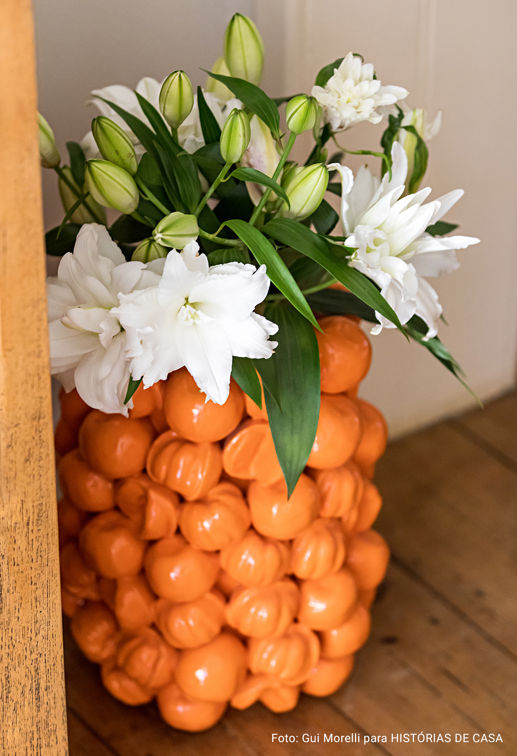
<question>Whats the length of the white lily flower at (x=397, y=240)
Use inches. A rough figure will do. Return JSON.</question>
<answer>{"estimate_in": 6}</answer>
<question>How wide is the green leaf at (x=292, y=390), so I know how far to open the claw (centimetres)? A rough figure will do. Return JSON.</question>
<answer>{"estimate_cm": 5}</answer>
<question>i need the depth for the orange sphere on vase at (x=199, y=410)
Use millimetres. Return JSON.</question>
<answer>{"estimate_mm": 1051}</answer>
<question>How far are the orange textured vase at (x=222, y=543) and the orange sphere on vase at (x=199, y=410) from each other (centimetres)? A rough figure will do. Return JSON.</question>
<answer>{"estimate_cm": 14}</answer>
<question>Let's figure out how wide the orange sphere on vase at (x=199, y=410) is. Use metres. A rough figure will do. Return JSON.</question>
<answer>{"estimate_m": 0.08}</answer>
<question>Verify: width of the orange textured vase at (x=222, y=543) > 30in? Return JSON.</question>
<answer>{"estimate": false}</answer>
